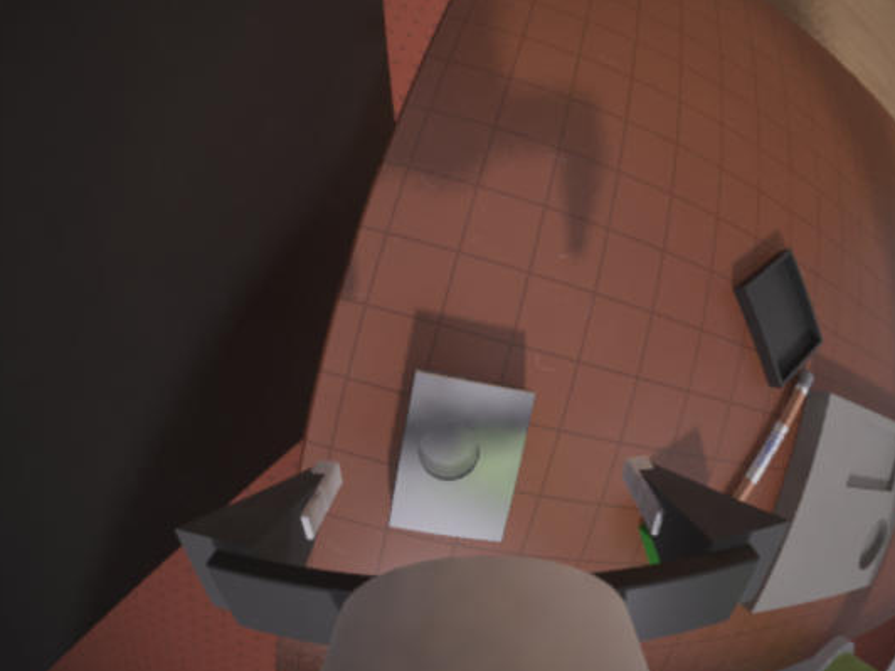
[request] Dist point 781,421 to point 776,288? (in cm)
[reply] 7.9
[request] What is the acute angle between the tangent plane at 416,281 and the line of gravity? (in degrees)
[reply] 90
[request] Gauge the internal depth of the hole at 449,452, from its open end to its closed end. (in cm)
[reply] 0.4
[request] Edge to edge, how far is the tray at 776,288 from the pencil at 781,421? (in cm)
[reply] 0.8
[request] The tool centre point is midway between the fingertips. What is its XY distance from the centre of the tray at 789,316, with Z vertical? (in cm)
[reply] 19.5
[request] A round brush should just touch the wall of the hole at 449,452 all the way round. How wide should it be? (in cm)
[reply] 2.4
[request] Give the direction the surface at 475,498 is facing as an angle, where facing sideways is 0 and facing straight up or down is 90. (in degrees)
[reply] 90
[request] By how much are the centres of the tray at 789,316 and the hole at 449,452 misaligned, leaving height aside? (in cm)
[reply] 20.3
